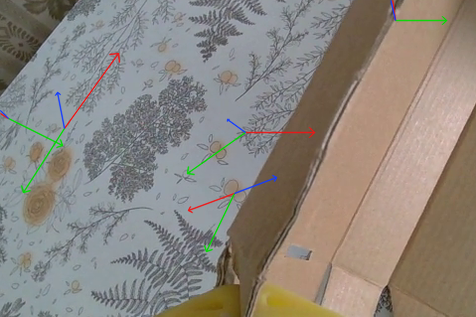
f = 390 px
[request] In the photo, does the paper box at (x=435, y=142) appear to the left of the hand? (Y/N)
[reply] N
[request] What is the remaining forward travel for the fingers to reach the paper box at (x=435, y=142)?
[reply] Roughly 128 mm.
